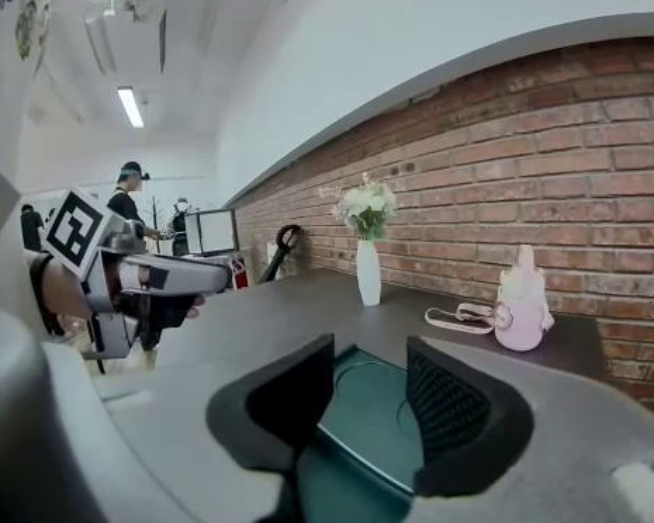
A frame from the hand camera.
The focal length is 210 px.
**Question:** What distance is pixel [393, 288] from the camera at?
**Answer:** Measured from the camera, pixel [393, 288] is 0.779 m away.

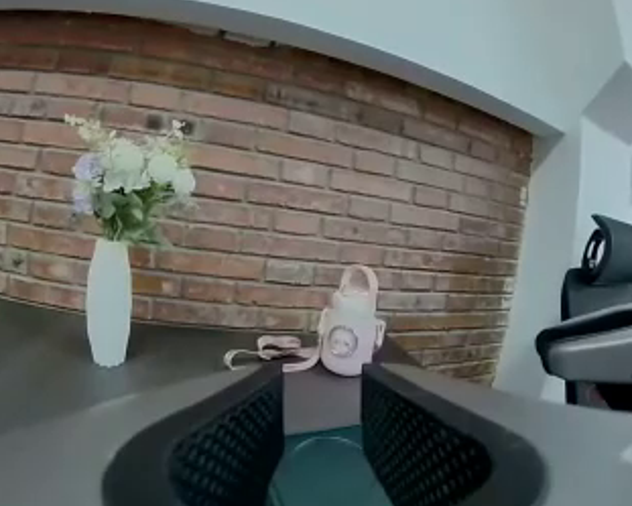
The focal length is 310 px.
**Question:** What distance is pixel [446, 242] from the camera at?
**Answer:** Measured from the camera, pixel [446, 242] is 0.838 m away.

